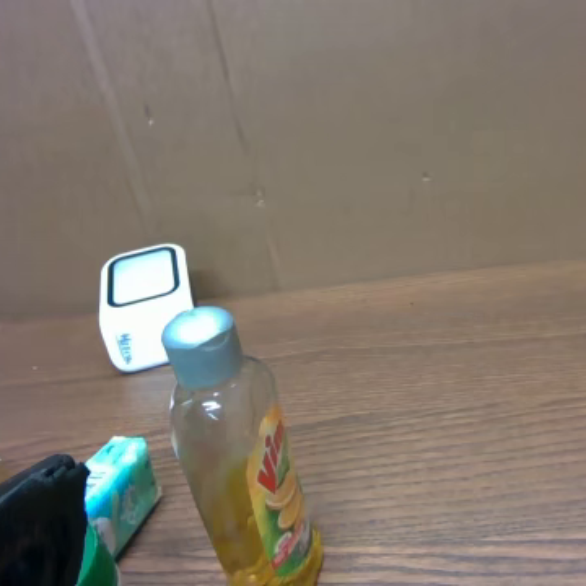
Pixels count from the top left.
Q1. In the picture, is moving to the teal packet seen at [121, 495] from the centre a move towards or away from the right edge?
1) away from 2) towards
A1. 1

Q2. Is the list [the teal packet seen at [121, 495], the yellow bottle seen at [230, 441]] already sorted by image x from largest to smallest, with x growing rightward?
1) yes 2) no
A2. 2

